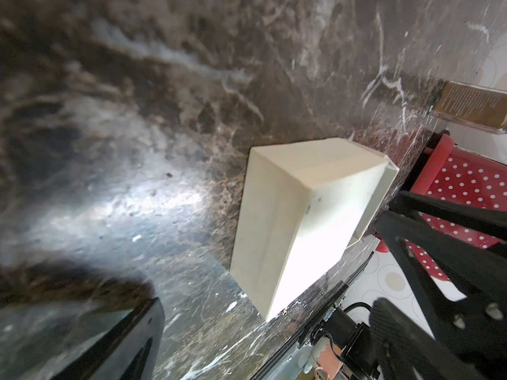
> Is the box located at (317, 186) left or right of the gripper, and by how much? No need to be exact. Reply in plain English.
2 cm to the right to line up with the box located at (317, 186).
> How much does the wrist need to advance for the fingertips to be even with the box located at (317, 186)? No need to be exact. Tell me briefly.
1 cm along the approach axis.
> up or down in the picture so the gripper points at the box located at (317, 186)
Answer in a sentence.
The gripper should go up.
